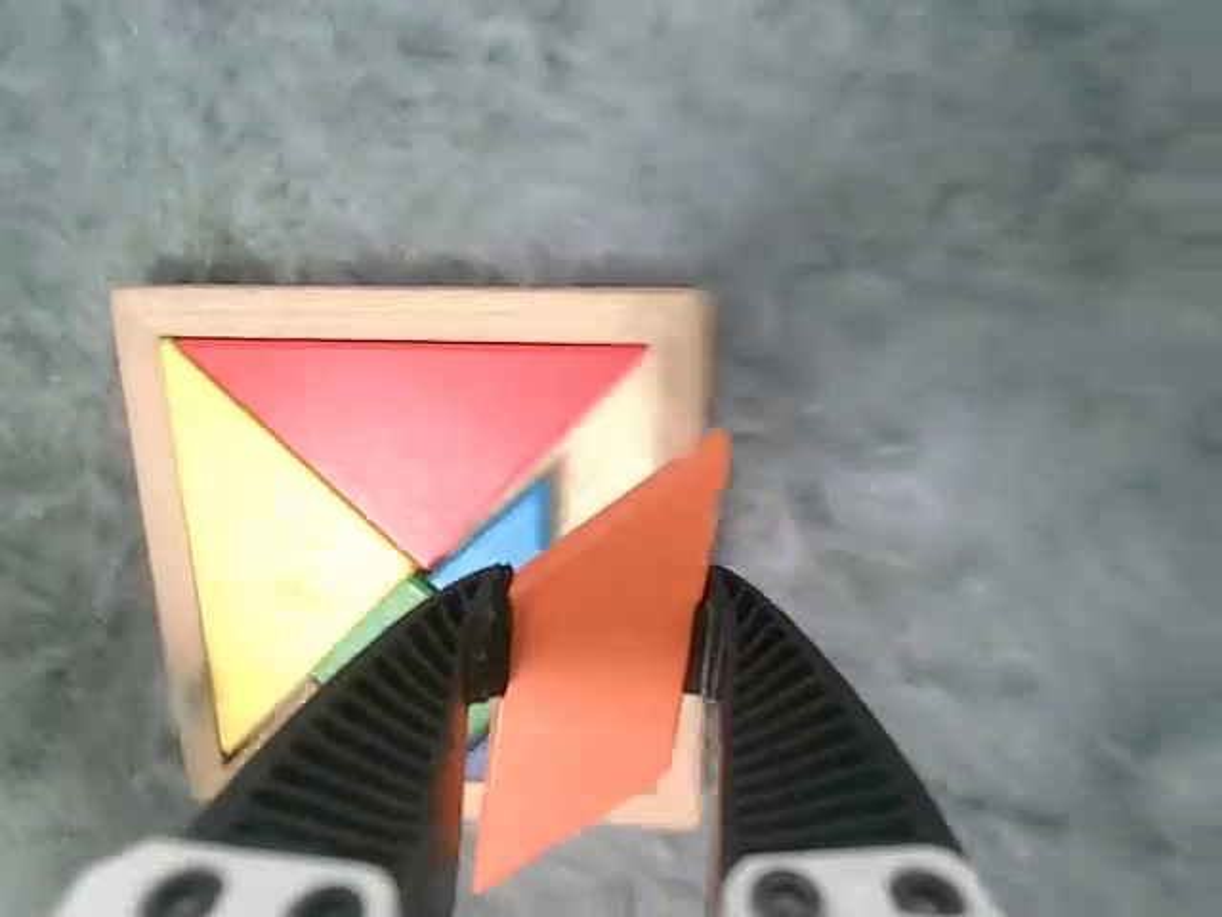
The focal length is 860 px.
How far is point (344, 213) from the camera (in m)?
0.182
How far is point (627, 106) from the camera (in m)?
0.171
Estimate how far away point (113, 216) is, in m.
0.188
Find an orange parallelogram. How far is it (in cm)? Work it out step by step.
Pixel: (602, 658)
Edge pixels: (510, 645), (685, 675)
Size in pixels = √((685 - 510)² + (675 - 645)²) = 178 px
Actual size ≈ 2.6 cm
Distance from the camera = focal length × actual size / size in pixels = 860 × 2.6 / 178 = 12.6 cm
